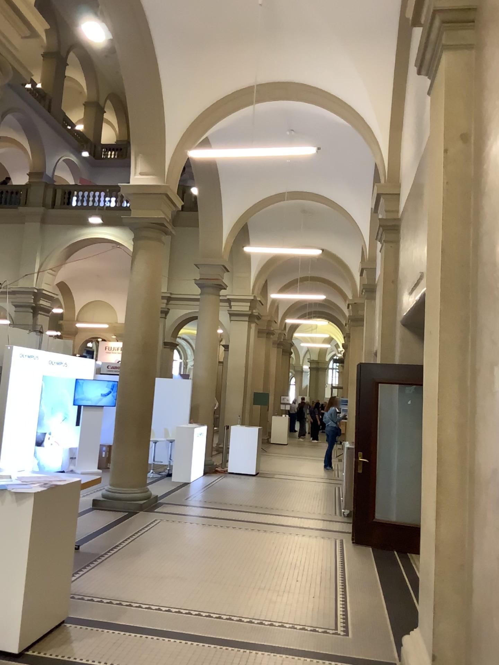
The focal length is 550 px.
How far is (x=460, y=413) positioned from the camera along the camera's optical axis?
3.19m

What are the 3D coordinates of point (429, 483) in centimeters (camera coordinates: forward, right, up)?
(328, 106, -91)

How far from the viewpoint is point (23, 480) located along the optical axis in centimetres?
375

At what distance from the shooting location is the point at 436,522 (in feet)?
10.4

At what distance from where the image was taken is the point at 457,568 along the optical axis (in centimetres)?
302

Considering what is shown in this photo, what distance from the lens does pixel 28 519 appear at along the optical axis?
349 cm

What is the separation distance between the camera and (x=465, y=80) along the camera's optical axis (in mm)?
3389

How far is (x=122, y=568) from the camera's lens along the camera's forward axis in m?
4.93

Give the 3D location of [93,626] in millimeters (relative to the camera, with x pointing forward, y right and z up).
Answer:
(3896, -1107, -2085)

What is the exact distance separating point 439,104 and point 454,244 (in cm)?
88

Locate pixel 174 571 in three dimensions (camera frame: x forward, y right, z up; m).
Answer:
(4.96, -0.69, -2.16)

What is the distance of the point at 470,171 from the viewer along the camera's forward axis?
3350 mm

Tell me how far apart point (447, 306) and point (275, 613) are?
2.68 m

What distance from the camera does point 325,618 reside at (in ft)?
13.7
